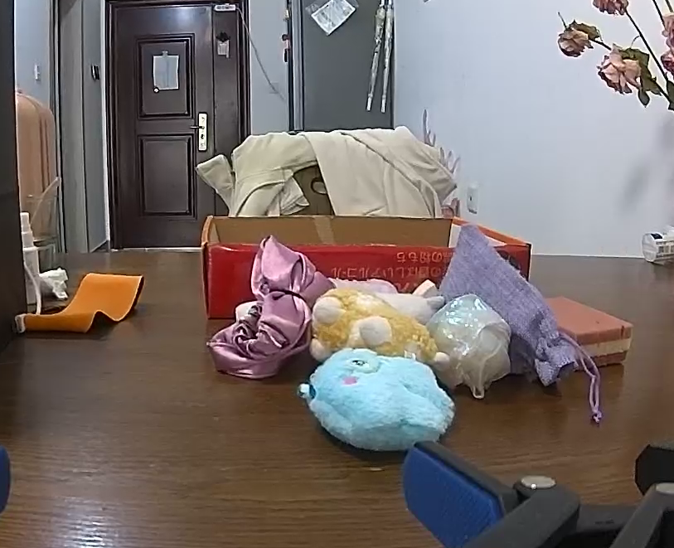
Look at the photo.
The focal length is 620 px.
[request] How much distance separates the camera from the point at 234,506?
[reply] 27.2 cm
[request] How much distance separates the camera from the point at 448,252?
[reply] 59.4 cm
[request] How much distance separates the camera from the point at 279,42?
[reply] 470.5 cm
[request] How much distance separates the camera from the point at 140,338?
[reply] 50.4 cm
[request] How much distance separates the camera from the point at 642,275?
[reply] 85.5 cm
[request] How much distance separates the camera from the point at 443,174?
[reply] 143.8 cm
